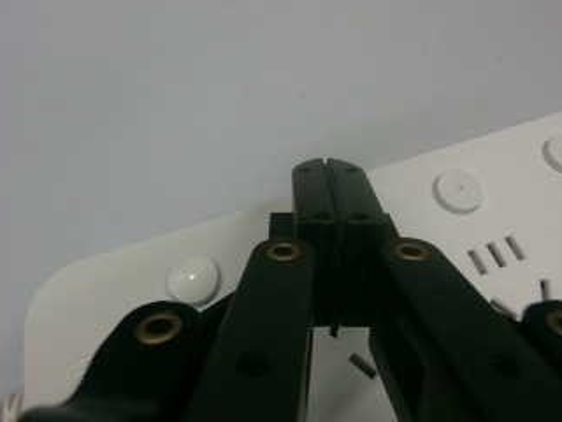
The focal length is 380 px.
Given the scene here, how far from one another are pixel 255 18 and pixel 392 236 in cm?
16.8

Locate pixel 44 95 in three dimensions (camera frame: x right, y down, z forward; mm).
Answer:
(-112, -55, 186)

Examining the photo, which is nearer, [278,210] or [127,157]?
[278,210]

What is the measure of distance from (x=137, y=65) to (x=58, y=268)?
105 mm

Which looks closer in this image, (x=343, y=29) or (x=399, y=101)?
(x=399, y=101)

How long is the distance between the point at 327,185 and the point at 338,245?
18 millimetres

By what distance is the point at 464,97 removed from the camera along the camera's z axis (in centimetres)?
17.6

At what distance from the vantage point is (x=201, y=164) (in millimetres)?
164

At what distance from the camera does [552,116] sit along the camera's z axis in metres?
0.13

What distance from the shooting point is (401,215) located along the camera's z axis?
116 millimetres

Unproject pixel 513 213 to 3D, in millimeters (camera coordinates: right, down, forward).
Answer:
(73, 1, 115)

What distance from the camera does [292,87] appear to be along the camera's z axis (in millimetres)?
182

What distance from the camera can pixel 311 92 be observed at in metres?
0.18

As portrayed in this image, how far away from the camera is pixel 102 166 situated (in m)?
0.17

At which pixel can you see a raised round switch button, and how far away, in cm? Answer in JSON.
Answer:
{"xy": [194, 275], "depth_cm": 10.8}

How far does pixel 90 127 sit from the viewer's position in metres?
0.17

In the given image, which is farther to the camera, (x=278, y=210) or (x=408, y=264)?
(x=278, y=210)

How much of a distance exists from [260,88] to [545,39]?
5.95 inches
